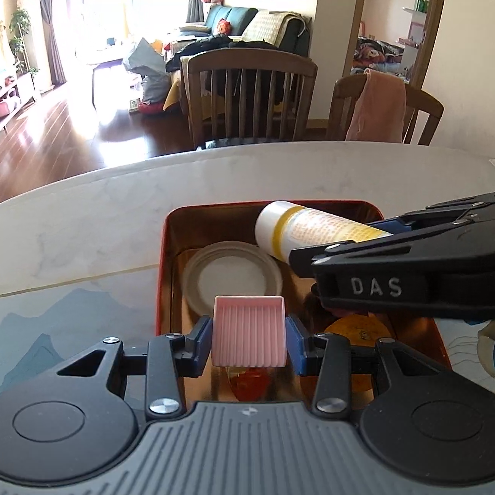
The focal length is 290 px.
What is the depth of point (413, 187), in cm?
36.4
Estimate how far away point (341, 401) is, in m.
0.061
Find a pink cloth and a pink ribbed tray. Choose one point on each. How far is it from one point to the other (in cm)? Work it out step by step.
Pink cloth: at (377, 119), depth ≈ 76.7 cm
Pink ribbed tray: at (248, 337), depth ≈ 14.7 cm
Gap in the image plane ≈ 62.1 cm
Depth gap = 76.7 − 14.7 = 62.0 cm
Distance = √(gap in the image plane² + depth gap²) = √(62.1² + 62.0²) = 87.8 cm
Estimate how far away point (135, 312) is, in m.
0.224
